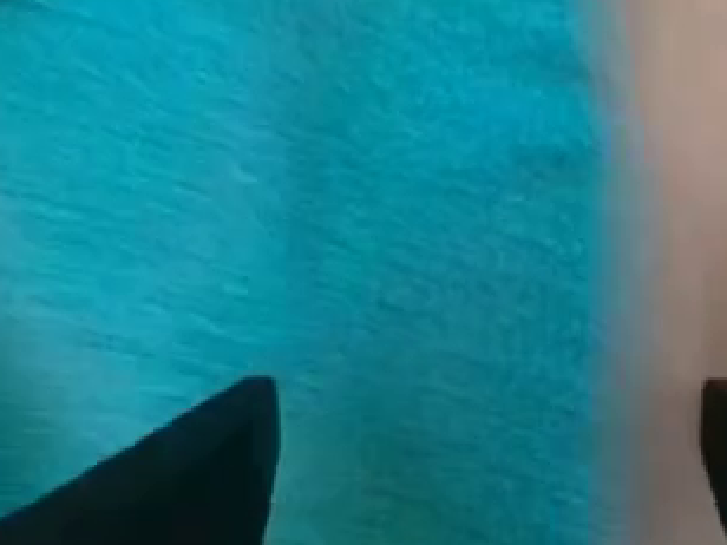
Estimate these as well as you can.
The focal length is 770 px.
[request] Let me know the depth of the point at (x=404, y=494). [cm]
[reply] Depth: 12.0 cm.
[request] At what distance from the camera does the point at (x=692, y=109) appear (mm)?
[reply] It's 100 mm away.
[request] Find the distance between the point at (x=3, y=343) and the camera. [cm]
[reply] 16.1 cm or so.
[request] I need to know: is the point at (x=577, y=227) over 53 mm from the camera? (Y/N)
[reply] Y
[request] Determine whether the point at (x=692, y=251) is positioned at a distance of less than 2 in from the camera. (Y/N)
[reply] N
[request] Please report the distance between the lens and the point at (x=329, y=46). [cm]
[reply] It's roughly 12.5 cm from the lens.
